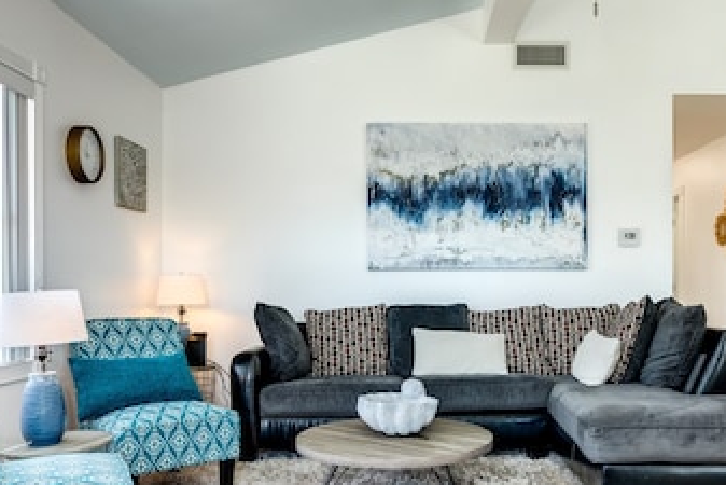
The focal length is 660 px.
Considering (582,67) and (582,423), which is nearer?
(582,423)

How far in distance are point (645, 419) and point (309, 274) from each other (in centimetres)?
283

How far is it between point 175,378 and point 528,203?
265 centimetres

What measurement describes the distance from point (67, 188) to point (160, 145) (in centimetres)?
131

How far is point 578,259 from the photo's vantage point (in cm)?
463

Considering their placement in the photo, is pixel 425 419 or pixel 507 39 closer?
pixel 425 419

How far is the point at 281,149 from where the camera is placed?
16.2ft

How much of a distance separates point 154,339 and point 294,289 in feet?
4.47

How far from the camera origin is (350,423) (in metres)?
3.16

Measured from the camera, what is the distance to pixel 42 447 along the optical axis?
8.35ft

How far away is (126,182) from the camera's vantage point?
4380 millimetres

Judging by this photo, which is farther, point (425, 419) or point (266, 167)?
point (266, 167)

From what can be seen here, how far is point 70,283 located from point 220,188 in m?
1.50

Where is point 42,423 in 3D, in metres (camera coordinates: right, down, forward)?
(-1.17, 0.68, 2.56)

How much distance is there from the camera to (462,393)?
375 centimetres

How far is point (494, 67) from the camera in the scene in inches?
189

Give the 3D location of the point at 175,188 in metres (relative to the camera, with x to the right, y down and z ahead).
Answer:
(-1.34, -0.38, 5.04)

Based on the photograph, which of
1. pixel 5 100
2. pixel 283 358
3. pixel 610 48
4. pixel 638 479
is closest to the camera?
pixel 638 479

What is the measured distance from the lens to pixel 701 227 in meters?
6.05

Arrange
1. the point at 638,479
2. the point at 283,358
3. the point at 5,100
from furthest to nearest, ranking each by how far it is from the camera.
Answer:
the point at 283,358 → the point at 5,100 → the point at 638,479

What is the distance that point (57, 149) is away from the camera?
3.67m

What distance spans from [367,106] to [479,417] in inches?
94.0

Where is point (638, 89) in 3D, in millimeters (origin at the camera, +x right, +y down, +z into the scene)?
(1999, -1098, 4650)
